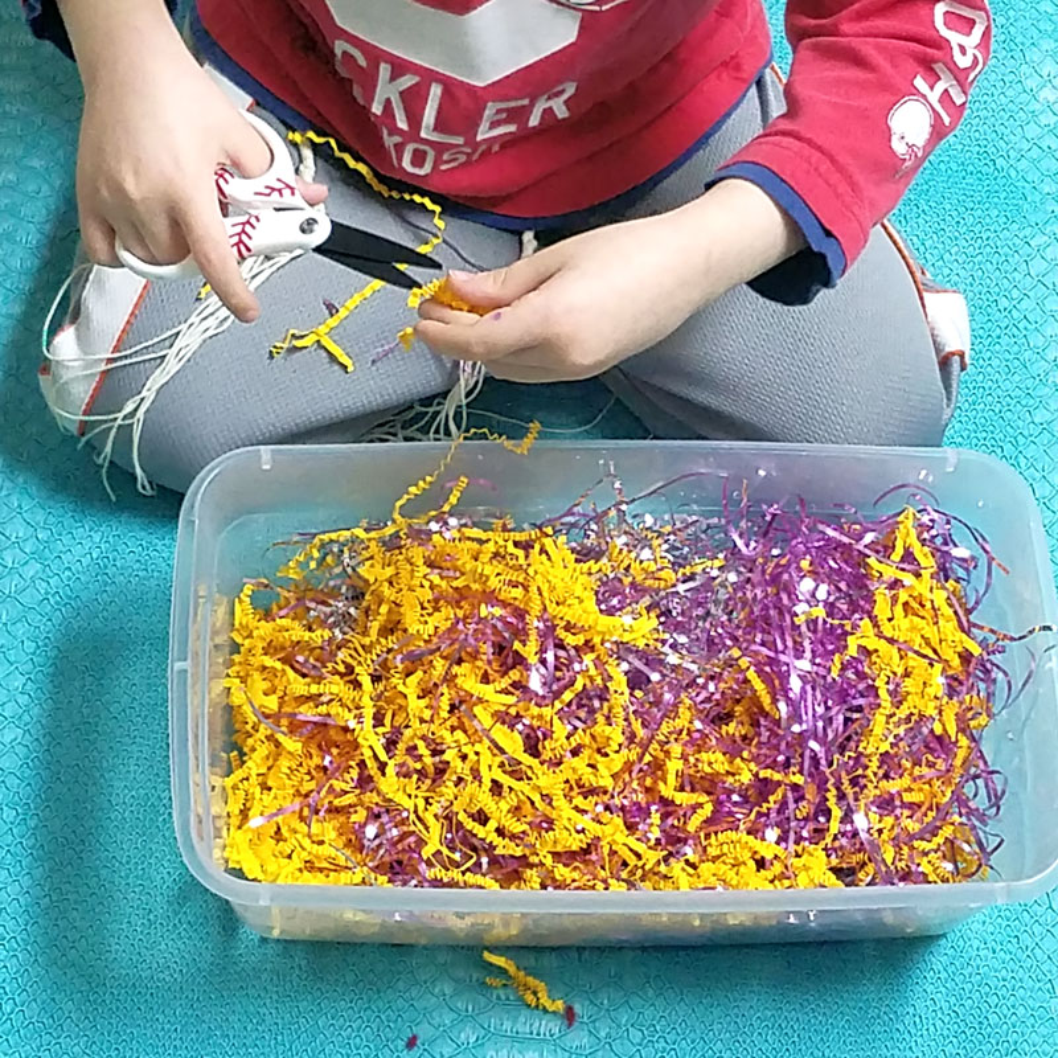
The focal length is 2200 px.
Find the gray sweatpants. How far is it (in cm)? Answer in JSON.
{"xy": [660, 385], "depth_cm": 103.4}
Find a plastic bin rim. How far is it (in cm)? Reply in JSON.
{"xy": [577, 445], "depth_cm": 99.2}
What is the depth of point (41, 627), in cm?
103.5
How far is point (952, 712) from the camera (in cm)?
95.0
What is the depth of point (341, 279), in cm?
101.5
